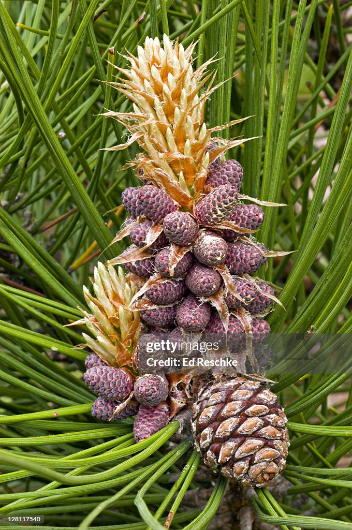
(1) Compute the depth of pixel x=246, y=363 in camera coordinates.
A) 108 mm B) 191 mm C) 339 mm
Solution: C)
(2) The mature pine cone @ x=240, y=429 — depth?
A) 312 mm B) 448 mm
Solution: A)
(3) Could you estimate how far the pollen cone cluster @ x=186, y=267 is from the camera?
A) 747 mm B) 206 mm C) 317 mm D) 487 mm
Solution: C)
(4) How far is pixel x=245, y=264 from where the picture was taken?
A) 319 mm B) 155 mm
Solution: A)
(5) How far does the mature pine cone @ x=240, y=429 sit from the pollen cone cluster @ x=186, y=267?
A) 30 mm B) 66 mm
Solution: B)
